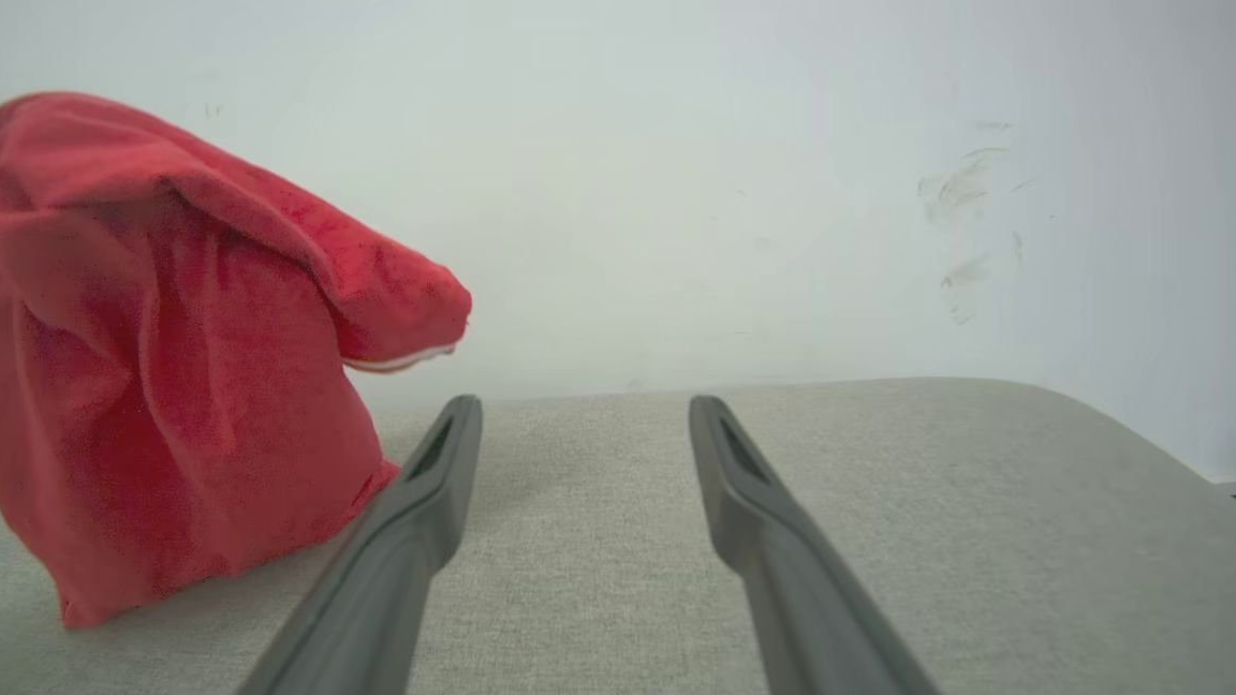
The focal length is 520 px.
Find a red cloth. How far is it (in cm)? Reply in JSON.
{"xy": [173, 291], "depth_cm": 18.6}
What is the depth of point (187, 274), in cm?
18.5
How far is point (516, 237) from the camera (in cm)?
55.7
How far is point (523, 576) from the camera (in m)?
0.248
